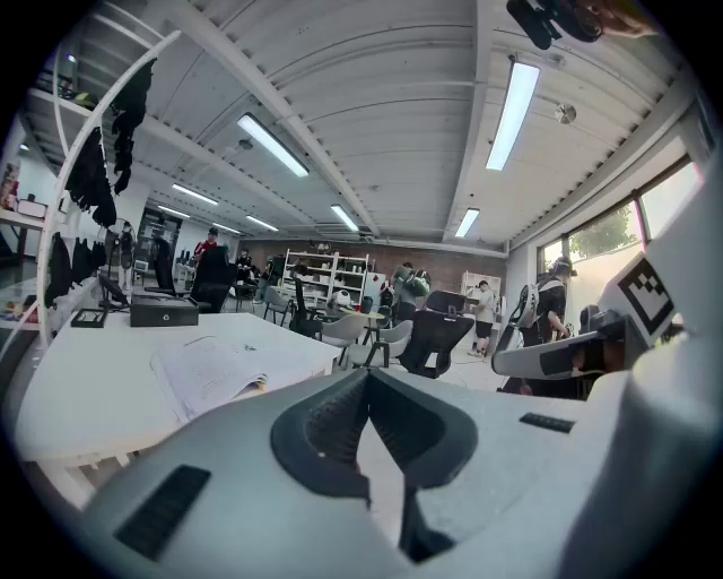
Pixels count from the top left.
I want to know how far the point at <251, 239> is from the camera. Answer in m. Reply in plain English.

Approximately 4.82 m.

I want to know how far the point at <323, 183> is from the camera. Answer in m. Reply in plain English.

Approximately 2.89 m.

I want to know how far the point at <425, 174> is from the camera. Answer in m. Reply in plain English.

Approximately 2.27 m.

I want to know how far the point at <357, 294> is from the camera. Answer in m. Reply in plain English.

Approximately 4.58 m.

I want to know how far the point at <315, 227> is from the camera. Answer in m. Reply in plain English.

Approximately 4.72 m.

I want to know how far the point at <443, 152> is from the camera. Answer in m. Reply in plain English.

Approximately 1.75 m.

